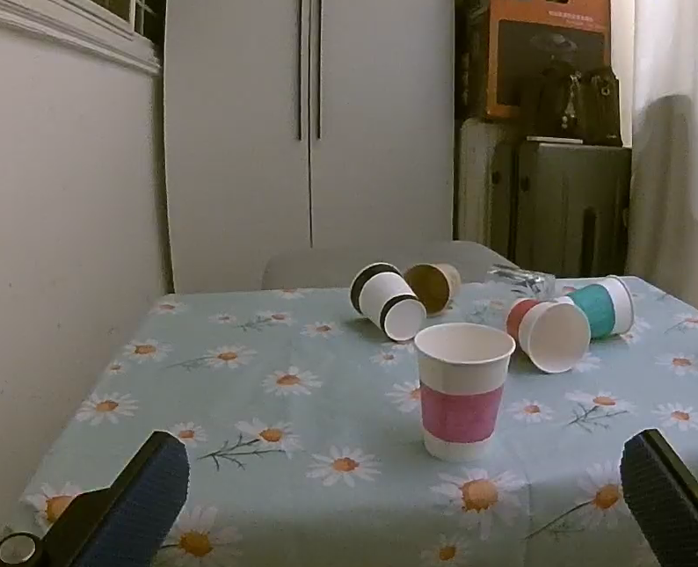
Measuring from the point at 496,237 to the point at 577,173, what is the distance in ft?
1.146

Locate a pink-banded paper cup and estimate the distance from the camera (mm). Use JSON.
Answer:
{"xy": [463, 393], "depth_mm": 367}

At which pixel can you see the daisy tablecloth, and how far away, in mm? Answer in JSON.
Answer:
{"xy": [316, 490], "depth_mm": 365}

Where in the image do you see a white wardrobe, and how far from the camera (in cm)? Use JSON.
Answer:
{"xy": [309, 32], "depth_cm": 169.2}

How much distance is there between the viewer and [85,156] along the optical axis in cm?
117.5

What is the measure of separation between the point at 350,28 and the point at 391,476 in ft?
5.446

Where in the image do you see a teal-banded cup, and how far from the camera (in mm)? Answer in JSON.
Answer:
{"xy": [604, 306], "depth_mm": 577}

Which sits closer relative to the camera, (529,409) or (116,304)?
(529,409)

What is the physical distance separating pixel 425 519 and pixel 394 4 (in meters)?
1.747

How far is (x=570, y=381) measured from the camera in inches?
19.99

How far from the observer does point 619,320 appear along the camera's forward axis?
0.580 metres

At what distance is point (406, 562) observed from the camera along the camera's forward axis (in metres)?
0.352

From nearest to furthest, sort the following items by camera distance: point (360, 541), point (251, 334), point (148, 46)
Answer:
point (360, 541), point (251, 334), point (148, 46)

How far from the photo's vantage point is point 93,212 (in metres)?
1.238

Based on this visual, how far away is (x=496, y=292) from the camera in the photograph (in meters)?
0.788

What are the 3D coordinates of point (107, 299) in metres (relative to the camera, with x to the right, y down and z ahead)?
(-0.635, 0.040, 1.327)

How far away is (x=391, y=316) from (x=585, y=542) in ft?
1.080

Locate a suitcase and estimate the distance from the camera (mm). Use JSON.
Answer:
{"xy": [567, 203], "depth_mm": 1391}

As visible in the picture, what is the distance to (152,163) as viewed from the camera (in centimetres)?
173.2

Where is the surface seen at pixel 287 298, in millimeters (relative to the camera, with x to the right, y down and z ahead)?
(-91, 22, 799)

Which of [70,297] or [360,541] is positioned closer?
[360,541]

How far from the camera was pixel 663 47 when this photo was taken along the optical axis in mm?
1180

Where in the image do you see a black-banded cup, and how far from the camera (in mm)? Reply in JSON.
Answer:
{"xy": [388, 299], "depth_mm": 623}
